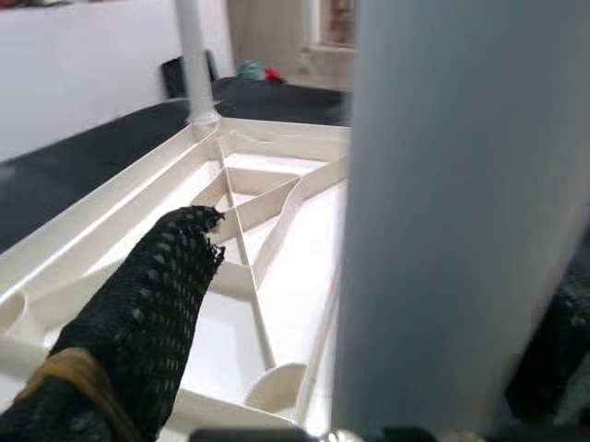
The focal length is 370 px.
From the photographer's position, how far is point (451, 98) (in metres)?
0.05

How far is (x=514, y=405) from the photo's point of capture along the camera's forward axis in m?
0.07

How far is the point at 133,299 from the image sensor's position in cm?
6.3

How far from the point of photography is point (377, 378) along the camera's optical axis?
67 mm

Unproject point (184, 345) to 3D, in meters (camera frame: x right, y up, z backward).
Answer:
(-0.021, -0.025, -0.072)

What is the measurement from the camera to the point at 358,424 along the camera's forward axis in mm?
72

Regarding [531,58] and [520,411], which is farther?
[520,411]

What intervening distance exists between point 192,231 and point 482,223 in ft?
0.19

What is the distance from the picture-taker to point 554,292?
0.06 metres

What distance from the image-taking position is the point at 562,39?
0.149 feet

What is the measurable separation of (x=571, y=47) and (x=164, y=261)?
0.229 ft

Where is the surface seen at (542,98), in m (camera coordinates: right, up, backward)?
(0.030, 0.015, -0.045)

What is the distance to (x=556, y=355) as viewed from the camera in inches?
2.39

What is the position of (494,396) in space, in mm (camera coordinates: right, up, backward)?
(36, -32, -66)

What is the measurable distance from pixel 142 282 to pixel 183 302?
1.0cm

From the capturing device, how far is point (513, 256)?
0.184 ft

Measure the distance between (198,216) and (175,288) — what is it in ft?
0.07

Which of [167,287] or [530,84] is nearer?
[530,84]

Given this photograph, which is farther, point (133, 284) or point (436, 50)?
point (133, 284)
